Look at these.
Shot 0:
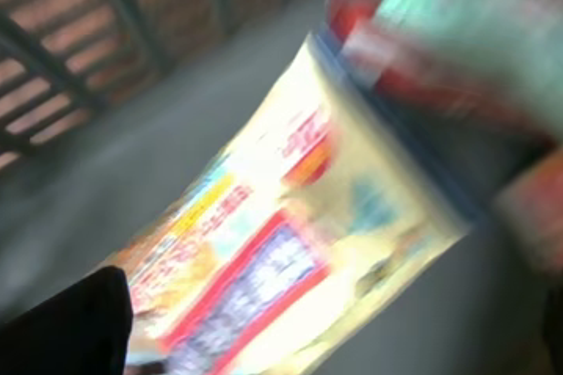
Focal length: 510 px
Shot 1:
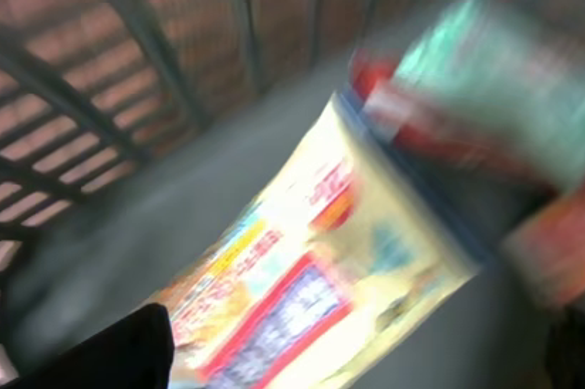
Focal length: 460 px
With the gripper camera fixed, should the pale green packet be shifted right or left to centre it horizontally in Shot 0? left
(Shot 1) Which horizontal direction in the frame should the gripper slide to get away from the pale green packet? left
